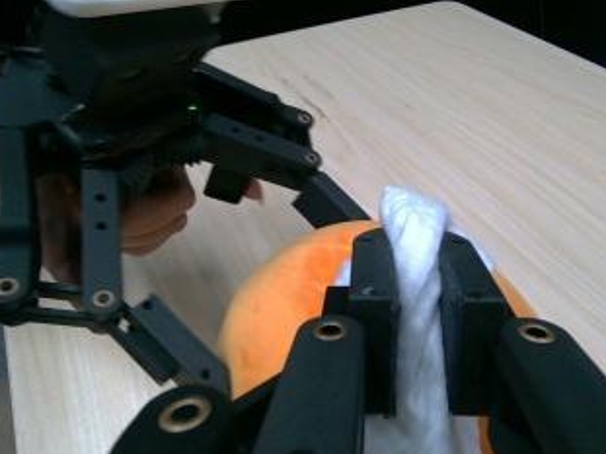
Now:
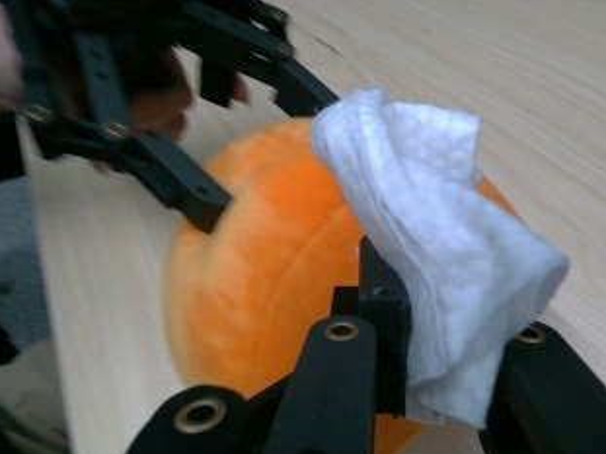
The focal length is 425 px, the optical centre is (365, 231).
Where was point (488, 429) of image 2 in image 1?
on the gripper
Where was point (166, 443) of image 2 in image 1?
on the gripper
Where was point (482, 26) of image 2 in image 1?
[460, 108]
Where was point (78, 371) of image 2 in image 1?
[35, 440]
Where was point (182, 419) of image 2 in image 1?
on the gripper
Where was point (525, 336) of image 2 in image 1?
on the gripper
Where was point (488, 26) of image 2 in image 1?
[465, 109]
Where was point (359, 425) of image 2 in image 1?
on the gripper
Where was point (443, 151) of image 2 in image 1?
hidden
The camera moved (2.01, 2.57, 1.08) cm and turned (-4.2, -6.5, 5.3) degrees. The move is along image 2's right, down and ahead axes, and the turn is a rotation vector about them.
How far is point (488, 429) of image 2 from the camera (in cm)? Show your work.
In image 1: it moves with the camera, so can't triangulate
Estimated depth ≈ 7.1 cm
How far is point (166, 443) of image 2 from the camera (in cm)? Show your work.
In image 1: it moves with the camera, so can't triangulate
Estimated depth ≈ 5.1 cm
